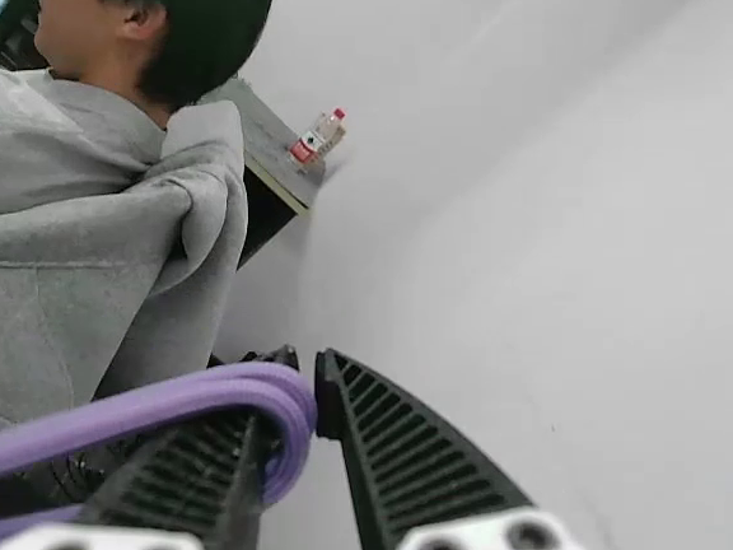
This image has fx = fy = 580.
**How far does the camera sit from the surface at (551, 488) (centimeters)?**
It's about 69.6 cm away.

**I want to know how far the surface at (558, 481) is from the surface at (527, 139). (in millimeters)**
Estimated: 774 mm.

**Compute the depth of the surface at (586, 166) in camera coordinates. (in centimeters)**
Estimated at 105.4 cm.

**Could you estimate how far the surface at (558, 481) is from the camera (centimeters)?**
It's about 69.6 cm away.

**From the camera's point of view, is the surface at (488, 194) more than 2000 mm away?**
No.

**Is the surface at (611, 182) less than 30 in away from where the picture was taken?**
No.

